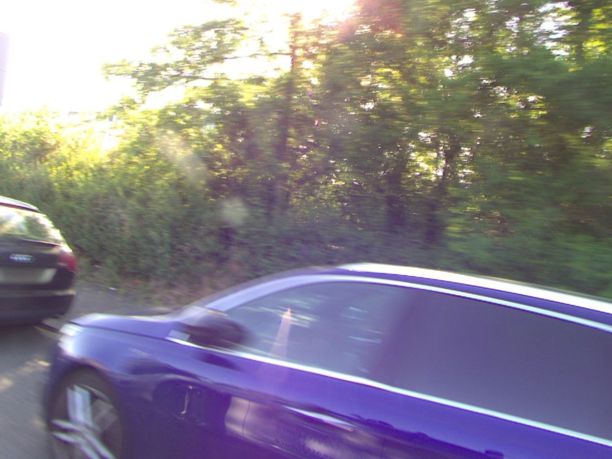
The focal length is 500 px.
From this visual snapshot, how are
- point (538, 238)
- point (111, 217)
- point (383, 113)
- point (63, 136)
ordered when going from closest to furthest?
point (538, 238)
point (383, 113)
point (111, 217)
point (63, 136)

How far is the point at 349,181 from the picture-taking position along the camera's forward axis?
250 inches

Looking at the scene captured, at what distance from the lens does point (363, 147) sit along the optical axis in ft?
22.4

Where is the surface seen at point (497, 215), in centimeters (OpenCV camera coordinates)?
(243, -17, 636)

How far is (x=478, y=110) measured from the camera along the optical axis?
17.7ft

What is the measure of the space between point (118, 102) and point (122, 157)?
4.46 feet

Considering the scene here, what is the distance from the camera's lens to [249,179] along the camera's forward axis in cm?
822

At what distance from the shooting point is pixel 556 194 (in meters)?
6.49

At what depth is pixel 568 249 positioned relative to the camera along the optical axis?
5849mm

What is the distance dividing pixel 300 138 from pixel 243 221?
142 cm

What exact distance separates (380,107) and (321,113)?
0.75 metres

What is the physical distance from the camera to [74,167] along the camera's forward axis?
10573mm

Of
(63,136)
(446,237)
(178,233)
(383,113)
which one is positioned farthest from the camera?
(63,136)

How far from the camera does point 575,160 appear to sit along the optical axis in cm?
581

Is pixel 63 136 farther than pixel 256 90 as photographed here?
Yes

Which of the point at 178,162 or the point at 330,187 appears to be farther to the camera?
the point at 178,162

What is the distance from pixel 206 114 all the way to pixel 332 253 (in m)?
2.82

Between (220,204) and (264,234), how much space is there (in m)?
0.95

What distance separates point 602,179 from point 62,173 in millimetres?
9284

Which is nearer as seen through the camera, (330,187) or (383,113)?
(383,113)

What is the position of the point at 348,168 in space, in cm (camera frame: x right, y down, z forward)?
(57, -80, 673)

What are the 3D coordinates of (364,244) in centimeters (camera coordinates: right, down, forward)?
(74, 18, 632)

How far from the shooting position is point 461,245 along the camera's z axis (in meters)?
6.20
